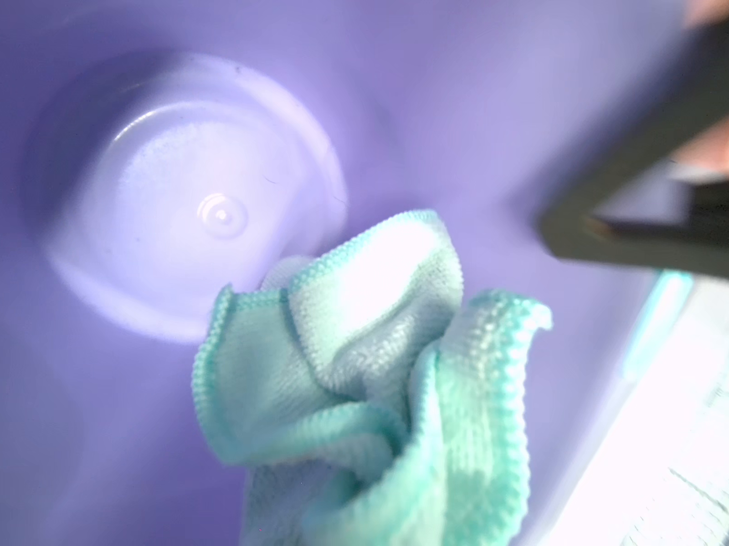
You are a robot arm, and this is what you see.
[request] How far is the spot at pixel x=294, y=165 from the spot at pixel x=698, y=266?
a: 7.0 in
b: 15.5 in
c: 34.0 in
[reply] a
[request] Which is farther away in this picture, the spot at pixel x=140, y=236 or the spot at pixel x=698, y=266?
a: the spot at pixel x=140, y=236
b: the spot at pixel x=698, y=266
[reply] a
[request] Report the point-to-point distance between the spot at pixel x=181, y=58 and the spot at pixel x=79, y=251.
a: 4.0 in
b: 5.9 in
[reply] a
[request] What's the depth of the spot at pixel x=294, y=165 in this frame?
a: 1.9 in
b: 7.3 in
c: 3.8 in
[reply] b
[request] farther from camera: the spot at pixel x=181, y=58 or the spot at pixel x=614, y=251?
a: the spot at pixel x=614, y=251
b: the spot at pixel x=181, y=58
[reply] b
[request] Please tell me the depth of the spot at pixel x=73, y=191 as seen from the camera.
a: 6.2 in
b: 14.0 in
c: 9.3 in
d: 21.0 in
[reply] a
[request] What's the distance from my viewpoint to the spot at pixel x=79, y=251?
a: 6.5 in
b: 3.6 in
[reply] a
[request] how far away is the spot at pixel x=73, y=191 from the spot at pixel x=140, y=236
a: 1.2 in
b: 2.0 in
[reply] a
